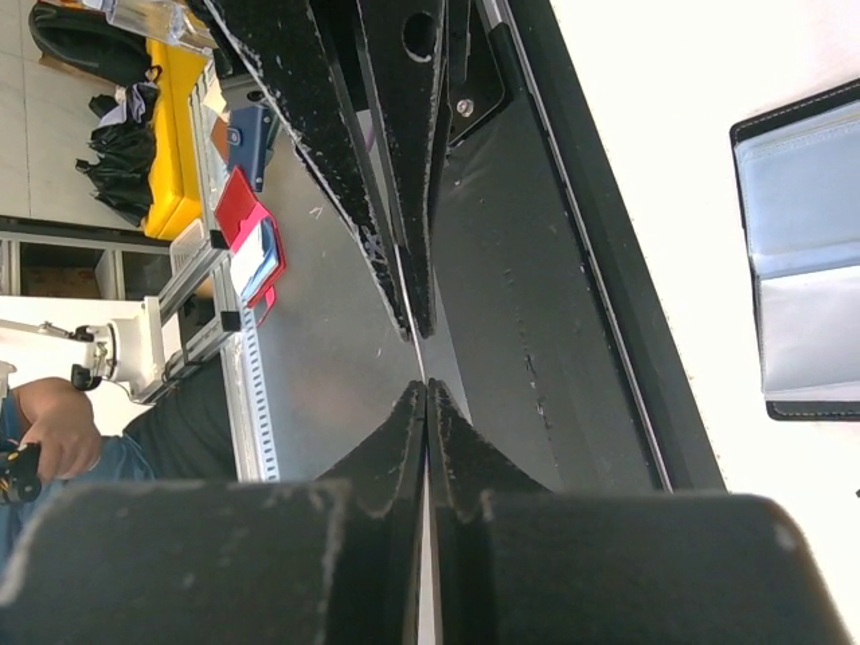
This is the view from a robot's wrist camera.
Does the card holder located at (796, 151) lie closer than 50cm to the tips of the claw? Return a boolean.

true

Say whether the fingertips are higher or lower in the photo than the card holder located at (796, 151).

lower

